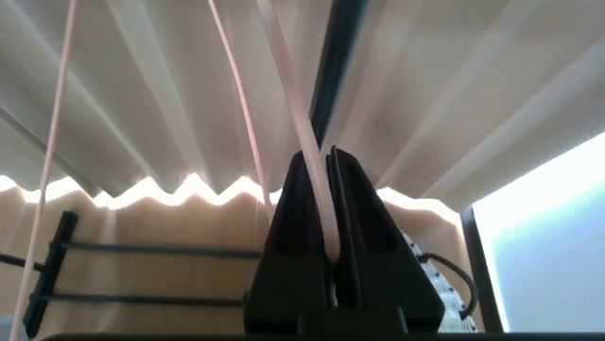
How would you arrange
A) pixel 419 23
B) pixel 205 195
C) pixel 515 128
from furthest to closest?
pixel 205 195 > pixel 515 128 > pixel 419 23

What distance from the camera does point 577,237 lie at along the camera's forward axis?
74.5 centimetres

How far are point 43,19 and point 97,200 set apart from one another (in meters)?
0.724

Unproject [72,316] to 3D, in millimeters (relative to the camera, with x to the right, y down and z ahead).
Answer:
(-658, 420, 878)

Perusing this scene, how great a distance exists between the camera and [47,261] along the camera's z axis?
0.921 metres

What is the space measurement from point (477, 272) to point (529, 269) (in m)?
0.192

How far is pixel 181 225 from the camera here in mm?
1010

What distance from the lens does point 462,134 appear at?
0.806 m

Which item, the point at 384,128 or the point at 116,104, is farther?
the point at 384,128

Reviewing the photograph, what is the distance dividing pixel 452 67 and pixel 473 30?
92 millimetres

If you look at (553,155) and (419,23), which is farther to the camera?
(553,155)

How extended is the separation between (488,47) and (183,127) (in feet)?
2.206

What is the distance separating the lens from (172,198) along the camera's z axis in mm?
1038

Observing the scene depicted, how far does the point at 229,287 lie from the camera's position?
95.4 centimetres

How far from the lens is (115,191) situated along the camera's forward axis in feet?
3.225

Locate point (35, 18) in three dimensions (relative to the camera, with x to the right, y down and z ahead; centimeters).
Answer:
(-37.6, -21.6, 43.2)

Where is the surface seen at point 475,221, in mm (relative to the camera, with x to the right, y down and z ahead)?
(616, 177, 1083)

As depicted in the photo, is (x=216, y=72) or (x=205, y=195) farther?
(x=205, y=195)

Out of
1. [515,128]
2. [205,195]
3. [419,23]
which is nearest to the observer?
[419,23]

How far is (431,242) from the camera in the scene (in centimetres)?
110.2

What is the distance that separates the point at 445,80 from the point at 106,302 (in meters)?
1.097

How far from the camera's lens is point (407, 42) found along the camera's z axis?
0.587 meters

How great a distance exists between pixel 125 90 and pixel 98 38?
122 mm
